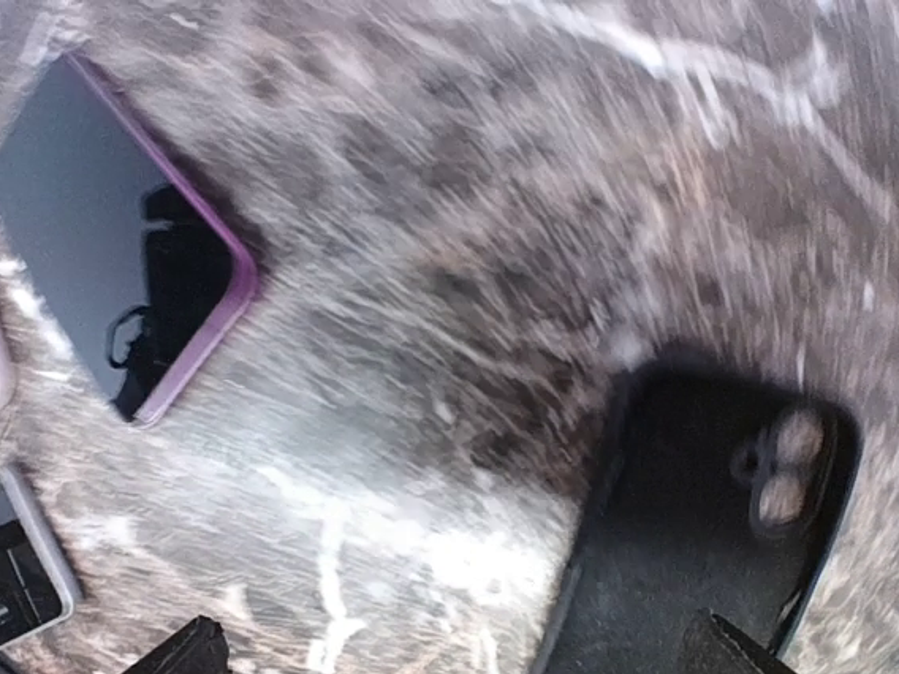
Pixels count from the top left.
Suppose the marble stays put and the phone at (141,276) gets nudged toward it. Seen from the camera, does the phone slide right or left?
Right.

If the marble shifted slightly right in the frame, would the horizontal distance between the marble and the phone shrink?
No.

